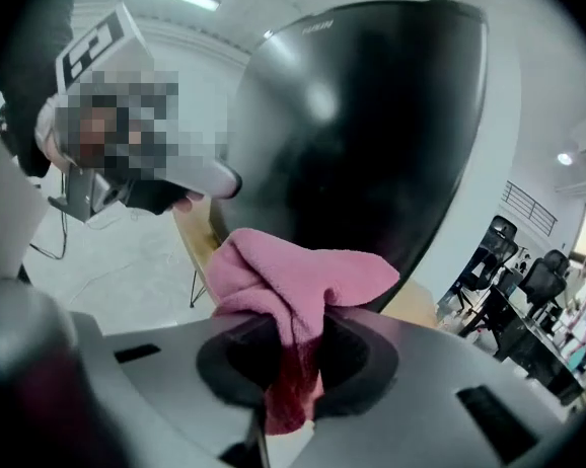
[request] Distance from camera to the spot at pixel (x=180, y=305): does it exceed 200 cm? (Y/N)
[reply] N
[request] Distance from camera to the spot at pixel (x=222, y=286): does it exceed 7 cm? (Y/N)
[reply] Y
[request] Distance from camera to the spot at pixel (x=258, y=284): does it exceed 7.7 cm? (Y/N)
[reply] Y
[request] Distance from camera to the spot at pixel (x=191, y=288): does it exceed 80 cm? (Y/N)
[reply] Y
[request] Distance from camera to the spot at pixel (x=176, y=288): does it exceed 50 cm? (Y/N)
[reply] Y
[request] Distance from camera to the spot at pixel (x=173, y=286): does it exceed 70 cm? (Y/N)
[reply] Y
